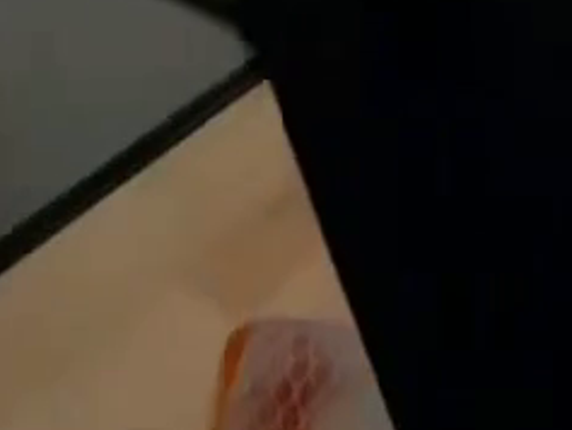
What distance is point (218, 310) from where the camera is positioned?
0.40 meters

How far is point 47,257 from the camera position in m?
0.45

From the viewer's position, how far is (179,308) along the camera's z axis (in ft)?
1.34

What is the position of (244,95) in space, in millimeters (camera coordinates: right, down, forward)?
(-23, -76, 518)

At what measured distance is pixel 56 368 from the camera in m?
0.40

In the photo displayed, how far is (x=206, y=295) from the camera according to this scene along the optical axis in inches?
16.16

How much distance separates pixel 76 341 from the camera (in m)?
0.41

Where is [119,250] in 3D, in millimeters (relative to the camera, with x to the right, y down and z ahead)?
(-83, 18, 442)

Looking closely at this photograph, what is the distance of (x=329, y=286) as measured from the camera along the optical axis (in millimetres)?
400

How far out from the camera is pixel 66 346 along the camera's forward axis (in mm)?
405

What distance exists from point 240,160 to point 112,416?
16.4 centimetres

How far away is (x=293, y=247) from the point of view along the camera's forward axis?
1.384 feet

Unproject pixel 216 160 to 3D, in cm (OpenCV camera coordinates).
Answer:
(-3.8, -3.2, 47.7)
